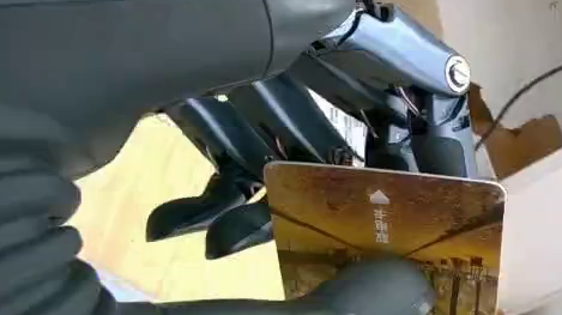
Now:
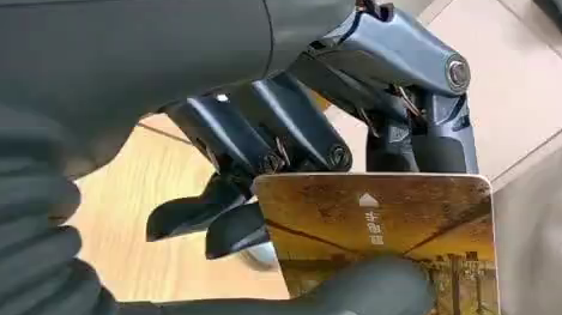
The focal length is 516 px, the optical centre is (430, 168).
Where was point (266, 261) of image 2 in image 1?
hidden
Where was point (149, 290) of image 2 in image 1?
out of view
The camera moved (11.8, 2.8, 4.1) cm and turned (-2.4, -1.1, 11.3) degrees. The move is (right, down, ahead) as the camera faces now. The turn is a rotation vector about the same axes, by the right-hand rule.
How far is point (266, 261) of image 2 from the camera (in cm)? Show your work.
In image 1: hidden, so can't triangulate
Depth by eye ≈ 33.5 cm
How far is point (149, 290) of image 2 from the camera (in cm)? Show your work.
In image 1: out of view, so can't triangulate
Depth by eye ≈ 26.8 cm
